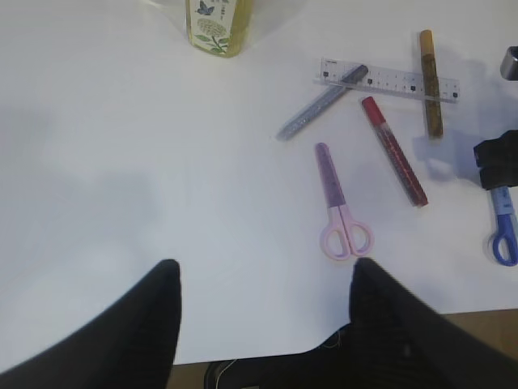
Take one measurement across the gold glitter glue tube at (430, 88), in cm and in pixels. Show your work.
Real size ≈ 12.9 cm
Endpoints: (426, 30), (435, 137)
Size in pixels = sqrt((435 - 426)^2 + (137 - 30)^2) = 107 px
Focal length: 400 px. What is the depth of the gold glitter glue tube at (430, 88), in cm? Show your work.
Depth = focal length * real size / size in pixels = 400 * 12.9 / 107 = 48.2 cm
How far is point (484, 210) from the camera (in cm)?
43.4
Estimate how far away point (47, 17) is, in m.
0.411
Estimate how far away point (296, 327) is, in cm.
37.9
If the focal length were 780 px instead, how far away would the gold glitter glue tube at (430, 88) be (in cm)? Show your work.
Depth = focal length * real size / size in pixels = 780 * 12.9 / 107 = 94.0 cm
